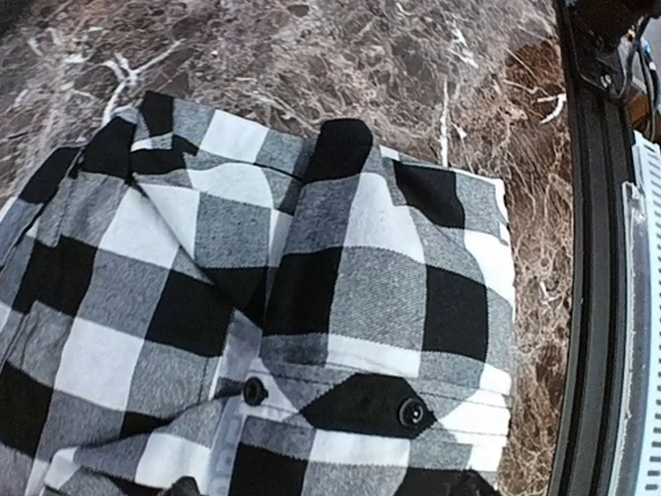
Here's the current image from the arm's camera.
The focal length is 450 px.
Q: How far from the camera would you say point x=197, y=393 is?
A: Point x=197, y=393 sits about 202mm away.
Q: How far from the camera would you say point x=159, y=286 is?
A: Point x=159, y=286 sits about 216mm away.
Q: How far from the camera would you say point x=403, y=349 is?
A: Point x=403, y=349 sits about 177mm away.
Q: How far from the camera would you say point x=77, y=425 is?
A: Point x=77, y=425 sits about 184mm away.
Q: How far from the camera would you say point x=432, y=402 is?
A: Point x=432, y=402 sits about 172mm away.
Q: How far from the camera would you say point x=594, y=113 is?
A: Point x=594, y=113 sits about 356mm away.
